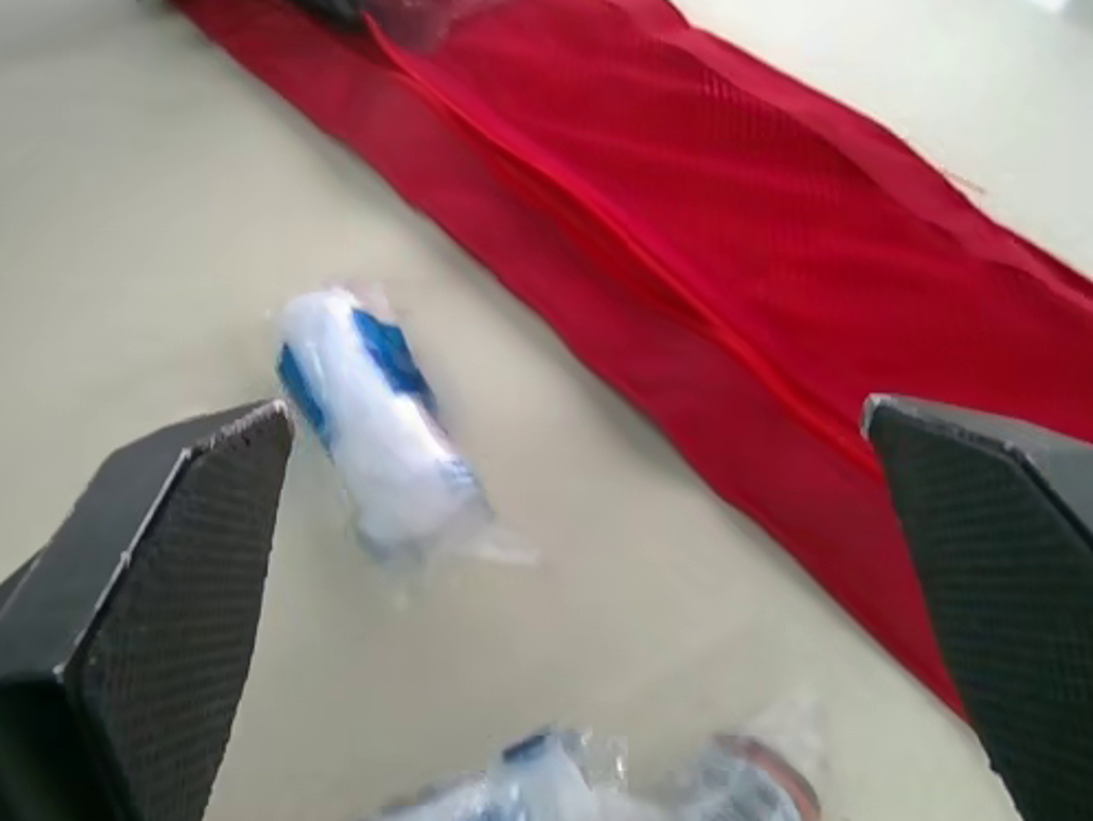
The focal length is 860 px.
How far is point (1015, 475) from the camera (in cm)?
7.3
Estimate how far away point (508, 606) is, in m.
0.235
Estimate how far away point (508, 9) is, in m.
0.396
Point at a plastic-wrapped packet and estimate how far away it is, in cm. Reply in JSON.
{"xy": [347, 367], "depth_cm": 25.9}
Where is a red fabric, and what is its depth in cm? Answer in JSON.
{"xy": [738, 246], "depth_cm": 30.6}
